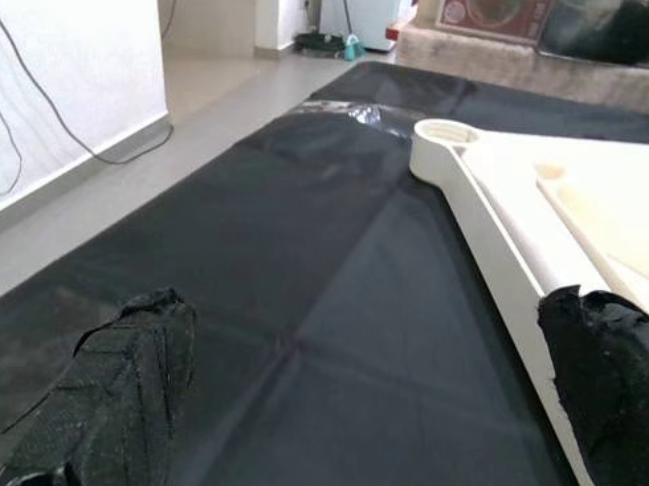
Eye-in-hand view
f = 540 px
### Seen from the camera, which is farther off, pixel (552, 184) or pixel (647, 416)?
pixel (552, 184)

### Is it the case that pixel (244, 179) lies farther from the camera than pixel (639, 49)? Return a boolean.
false

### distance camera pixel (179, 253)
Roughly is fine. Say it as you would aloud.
three hundred seven millimetres

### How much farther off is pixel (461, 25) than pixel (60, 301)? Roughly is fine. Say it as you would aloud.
six hundred eighty-five millimetres

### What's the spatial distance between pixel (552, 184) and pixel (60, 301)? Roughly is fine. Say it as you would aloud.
three hundred millimetres

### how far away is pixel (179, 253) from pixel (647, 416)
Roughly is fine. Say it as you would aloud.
two hundred sixty-seven millimetres

